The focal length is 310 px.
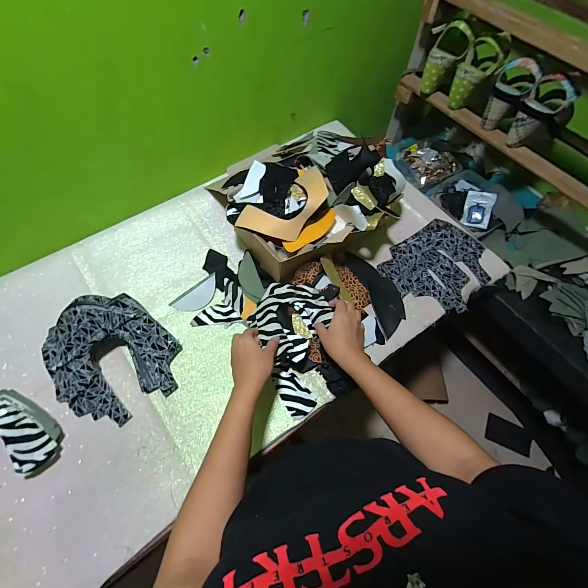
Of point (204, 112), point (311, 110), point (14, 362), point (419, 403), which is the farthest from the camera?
point (311, 110)

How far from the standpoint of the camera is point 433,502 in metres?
0.201

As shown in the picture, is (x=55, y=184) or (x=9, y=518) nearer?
(x=9, y=518)

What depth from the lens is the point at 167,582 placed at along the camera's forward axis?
283 millimetres

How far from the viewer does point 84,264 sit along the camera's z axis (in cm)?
67.5

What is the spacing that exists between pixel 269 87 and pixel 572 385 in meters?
1.003

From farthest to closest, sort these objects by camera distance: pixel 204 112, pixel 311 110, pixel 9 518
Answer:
pixel 311 110 > pixel 204 112 > pixel 9 518

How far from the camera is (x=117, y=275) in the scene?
664 millimetres

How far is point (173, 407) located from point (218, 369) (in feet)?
0.326

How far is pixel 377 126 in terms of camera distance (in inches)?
40.10

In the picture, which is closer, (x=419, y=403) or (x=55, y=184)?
(x=419, y=403)

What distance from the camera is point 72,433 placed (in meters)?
0.529

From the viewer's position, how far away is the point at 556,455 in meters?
1.160

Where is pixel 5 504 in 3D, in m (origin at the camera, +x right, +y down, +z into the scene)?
(-0.444, 0.323, 0.480)

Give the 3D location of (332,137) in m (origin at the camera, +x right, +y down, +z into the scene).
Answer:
(0.087, -0.353, 0.704)

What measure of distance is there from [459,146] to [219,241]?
89.6 centimetres

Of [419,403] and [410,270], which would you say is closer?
[419,403]

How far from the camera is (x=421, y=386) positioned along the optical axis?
130.8 centimetres

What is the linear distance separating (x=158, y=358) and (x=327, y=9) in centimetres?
77.6

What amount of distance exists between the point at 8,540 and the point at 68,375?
0.240 metres

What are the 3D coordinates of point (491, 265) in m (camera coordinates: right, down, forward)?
(0.434, -0.063, 0.686)

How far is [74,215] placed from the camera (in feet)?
2.212

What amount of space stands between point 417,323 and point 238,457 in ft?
1.440
